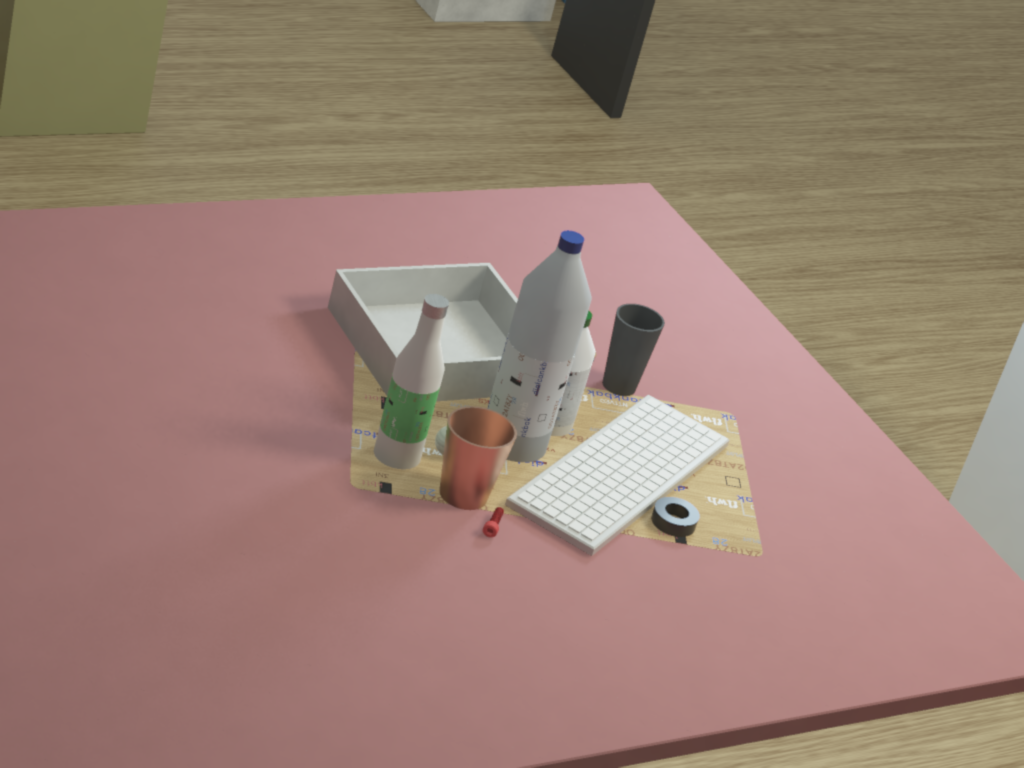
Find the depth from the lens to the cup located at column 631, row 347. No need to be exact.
3.2m

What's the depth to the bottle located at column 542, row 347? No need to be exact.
2.9m

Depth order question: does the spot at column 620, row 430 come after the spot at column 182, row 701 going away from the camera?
yes

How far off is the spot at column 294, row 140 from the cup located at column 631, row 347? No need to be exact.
2.3m

